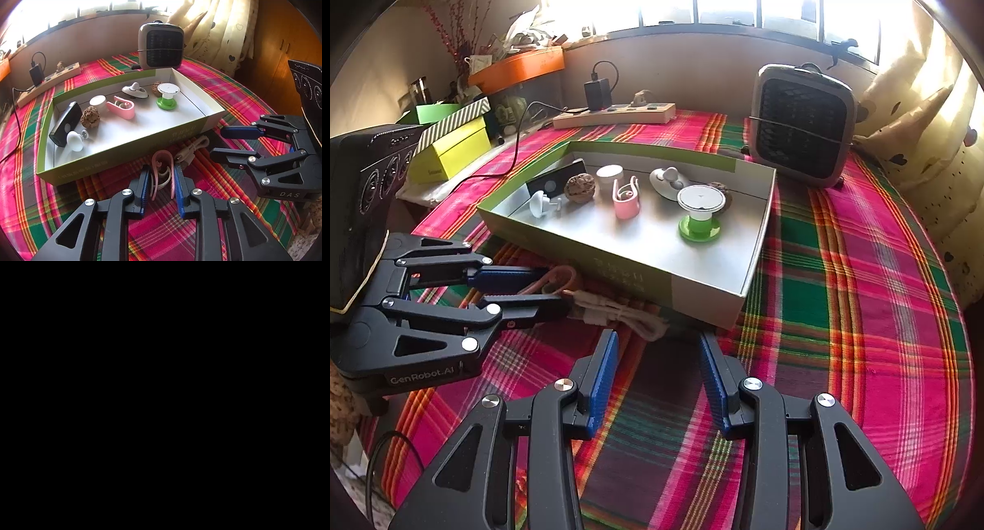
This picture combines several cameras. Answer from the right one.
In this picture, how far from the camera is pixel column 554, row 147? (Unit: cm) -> Approx. 36.5 cm
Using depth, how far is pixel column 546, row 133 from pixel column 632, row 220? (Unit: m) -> Approx. 0.408 m
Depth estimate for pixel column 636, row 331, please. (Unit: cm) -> Approx. 14.4 cm
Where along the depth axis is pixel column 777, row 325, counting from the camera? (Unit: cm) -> Approx. 13.9 cm
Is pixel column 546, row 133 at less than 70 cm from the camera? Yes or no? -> Yes
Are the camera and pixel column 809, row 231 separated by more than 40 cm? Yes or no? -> No
